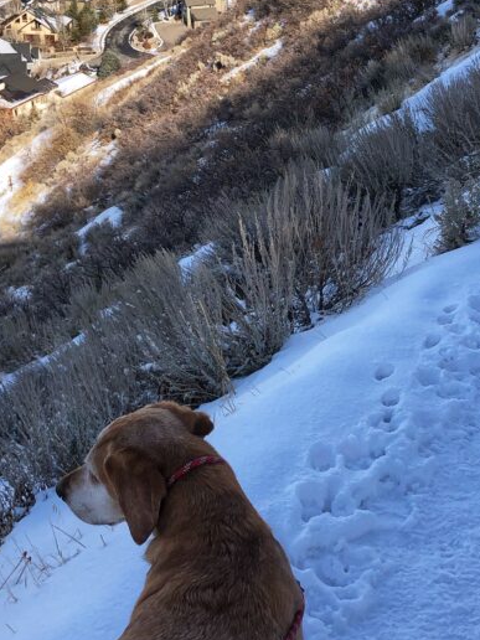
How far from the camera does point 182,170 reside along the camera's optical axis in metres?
16.9

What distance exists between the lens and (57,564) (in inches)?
145

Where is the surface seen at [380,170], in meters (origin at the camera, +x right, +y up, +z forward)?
(1.53, 1.64, 7.85)

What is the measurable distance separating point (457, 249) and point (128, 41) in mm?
45933

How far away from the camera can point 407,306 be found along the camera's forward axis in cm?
464

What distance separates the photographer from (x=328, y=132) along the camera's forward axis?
10.9m

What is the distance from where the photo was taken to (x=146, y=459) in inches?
87.2

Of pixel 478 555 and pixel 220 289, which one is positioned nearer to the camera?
pixel 478 555

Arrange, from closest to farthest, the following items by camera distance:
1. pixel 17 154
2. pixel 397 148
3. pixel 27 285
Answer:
1. pixel 397 148
2. pixel 27 285
3. pixel 17 154

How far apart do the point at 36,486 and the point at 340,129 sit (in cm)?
924

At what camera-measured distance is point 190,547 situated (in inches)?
81.1

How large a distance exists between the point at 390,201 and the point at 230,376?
10.9 feet

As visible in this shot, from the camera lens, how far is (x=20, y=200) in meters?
25.4

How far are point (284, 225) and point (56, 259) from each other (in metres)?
12.3

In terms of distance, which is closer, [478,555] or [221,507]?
[221,507]

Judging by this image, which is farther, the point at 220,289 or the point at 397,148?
the point at 397,148

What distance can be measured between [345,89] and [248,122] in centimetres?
294

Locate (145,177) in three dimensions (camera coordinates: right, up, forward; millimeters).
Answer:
(-2374, 3626, 18670)

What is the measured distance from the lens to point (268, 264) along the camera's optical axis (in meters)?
5.39

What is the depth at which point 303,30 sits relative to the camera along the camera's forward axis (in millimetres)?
24811

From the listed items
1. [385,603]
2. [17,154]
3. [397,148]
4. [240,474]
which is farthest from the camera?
[17,154]

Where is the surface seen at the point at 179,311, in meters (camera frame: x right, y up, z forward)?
(-0.41, 0.06, 5.06)

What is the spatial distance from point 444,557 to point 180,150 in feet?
59.0
